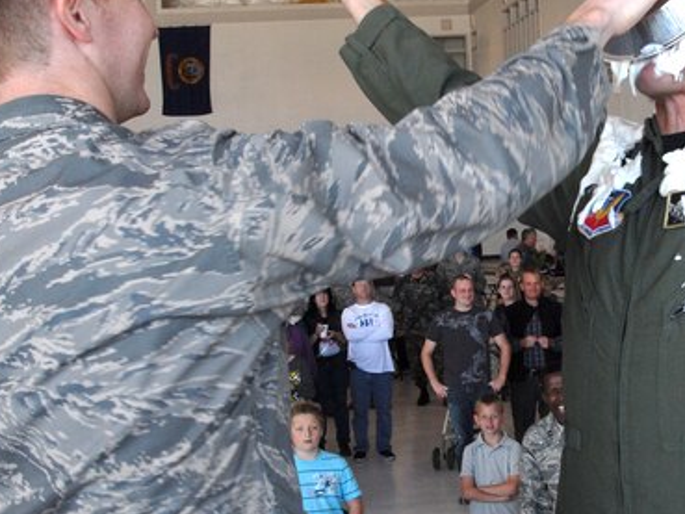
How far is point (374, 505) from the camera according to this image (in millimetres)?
9956

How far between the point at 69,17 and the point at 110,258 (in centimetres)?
33

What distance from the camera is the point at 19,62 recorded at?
1580 millimetres

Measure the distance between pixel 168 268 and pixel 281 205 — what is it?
141 millimetres

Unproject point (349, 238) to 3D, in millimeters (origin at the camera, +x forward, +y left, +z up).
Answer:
(1377, -9, 20)

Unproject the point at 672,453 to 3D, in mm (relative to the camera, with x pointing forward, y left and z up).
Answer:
(1907, -502, -300)

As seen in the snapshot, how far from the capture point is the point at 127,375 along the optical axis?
1.43 metres

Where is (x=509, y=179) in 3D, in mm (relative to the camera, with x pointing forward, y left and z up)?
(1384, -183, 85)

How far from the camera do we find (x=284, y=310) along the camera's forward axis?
1501 mm

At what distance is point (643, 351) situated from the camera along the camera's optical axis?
1.96 m

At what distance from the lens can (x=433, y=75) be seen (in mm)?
2254

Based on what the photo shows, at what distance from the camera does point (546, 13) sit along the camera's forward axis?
2109 centimetres

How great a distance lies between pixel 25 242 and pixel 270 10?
26.6 m

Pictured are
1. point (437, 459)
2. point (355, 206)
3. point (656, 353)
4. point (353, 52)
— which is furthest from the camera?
point (437, 459)

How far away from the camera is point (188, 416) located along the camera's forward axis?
1455 mm

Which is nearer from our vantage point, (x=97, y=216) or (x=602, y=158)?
(x=97, y=216)

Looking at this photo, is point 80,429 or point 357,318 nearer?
point 80,429

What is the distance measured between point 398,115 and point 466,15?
86.0ft

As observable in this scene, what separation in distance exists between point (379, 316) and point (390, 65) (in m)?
9.01

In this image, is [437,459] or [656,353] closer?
[656,353]

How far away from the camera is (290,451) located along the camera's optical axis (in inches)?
66.5

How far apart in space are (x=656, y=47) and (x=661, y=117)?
0.22 m

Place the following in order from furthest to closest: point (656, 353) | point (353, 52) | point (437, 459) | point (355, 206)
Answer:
1. point (437, 459)
2. point (353, 52)
3. point (656, 353)
4. point (355, 206)
